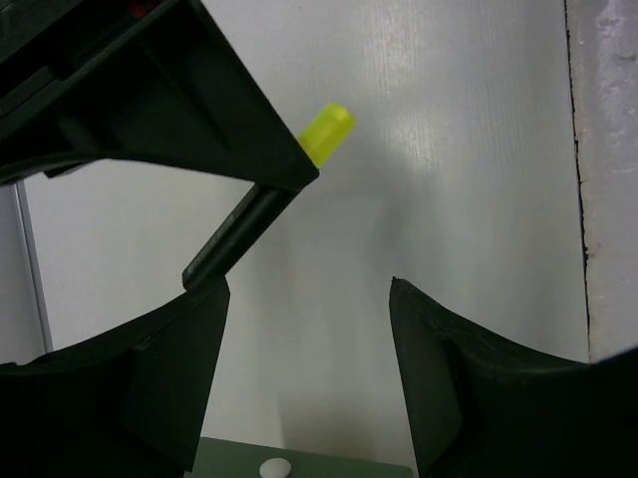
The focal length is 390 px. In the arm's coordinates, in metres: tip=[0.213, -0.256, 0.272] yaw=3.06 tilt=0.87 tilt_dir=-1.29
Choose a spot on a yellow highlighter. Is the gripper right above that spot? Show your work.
Yellow highlighter: at (331, 126)
Going straight down, the gripper lands at: (416, 238)
Error right in the image ≈ 0.003 m
Error up in the image ≈ 0.064 m
Image right, in the arm's axes = (cos(yaw), sin(yaw)) = (cos(3.06), sin(3.06)) = (-0.997, 0.082)
Image up, in the arm's axes = (-sin(yaw), cos(yaw)) = (-0.082, -0.997)
Move = error right · image right + error up · image up = 0.003 · (-0.997, 0.082) + 0.064 · (-0.082, -0.997) = (-0.008, -0.064) m
New position = tip + move = (0.213, -0.256) + (-0.008, -0.064) = (0.205, -0.320) m
Distance to move = √((-0.008)² + (-0.064)²) = 0.064 m
Lined up (within 0.02 m)? 0.064 ≥ 0.02, so no
